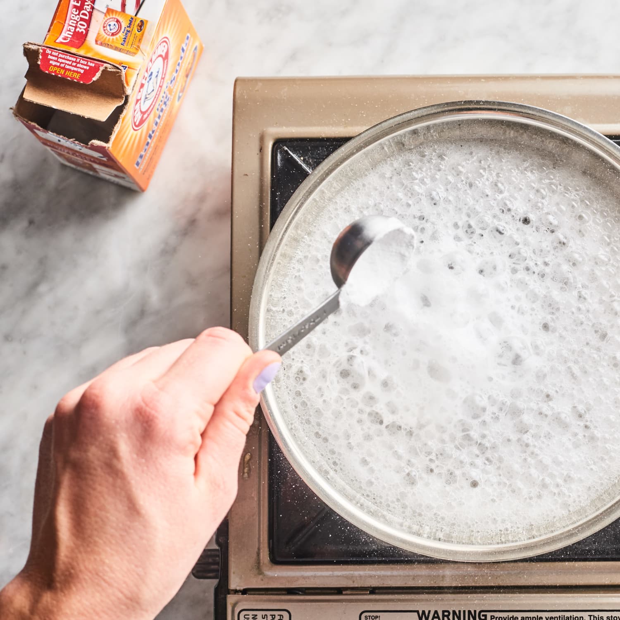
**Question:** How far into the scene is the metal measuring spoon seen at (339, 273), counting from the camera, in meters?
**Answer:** About 0.365 m.

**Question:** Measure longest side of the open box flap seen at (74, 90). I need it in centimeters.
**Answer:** About 4.6 cm.

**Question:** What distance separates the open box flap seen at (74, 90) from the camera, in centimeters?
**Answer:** About 40.8 cm.

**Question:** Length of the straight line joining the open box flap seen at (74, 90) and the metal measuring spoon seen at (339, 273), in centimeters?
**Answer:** About 15.6 cm.

